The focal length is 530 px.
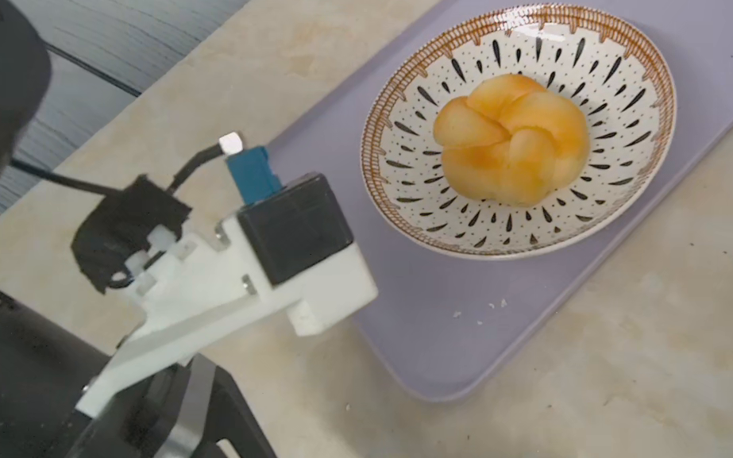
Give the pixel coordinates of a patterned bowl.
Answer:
(521, 55)

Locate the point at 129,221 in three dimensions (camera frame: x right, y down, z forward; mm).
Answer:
(-70, -3, 177)

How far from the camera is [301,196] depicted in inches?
6.75

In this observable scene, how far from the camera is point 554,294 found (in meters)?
0.29

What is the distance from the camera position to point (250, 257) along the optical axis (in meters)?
0.17

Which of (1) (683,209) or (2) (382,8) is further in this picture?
(2) (382,8)

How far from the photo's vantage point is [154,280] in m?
0.17

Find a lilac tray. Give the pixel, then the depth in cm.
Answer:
(728, 36), 32.1 cm

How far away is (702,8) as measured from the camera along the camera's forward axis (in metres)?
0.34

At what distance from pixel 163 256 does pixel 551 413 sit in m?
0.20

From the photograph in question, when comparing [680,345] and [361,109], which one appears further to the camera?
[361,109]

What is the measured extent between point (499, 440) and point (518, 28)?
261 millimetres

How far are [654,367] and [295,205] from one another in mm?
200

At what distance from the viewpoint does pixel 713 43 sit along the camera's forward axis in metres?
0.32

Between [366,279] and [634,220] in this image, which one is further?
[634,220]

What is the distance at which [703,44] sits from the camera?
32.7 cm

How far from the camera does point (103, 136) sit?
1.860 ft

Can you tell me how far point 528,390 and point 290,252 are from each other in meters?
0.17

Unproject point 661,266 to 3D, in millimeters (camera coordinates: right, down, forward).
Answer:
(164, 20, 274)
